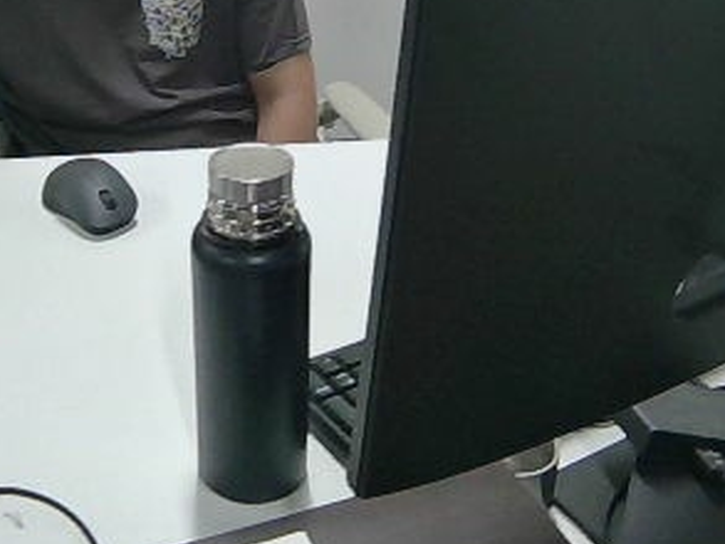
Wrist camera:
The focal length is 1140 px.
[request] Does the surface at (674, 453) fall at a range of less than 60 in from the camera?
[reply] yes
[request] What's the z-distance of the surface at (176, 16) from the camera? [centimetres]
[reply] around 127.0 cm
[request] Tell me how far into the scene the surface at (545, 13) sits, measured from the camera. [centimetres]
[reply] around 43.1 cm
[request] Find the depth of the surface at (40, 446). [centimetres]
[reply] around 74.9 cm
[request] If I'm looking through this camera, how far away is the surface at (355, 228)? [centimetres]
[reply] around 101.4 cm
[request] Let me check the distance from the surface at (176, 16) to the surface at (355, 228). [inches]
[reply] around 16.3 in
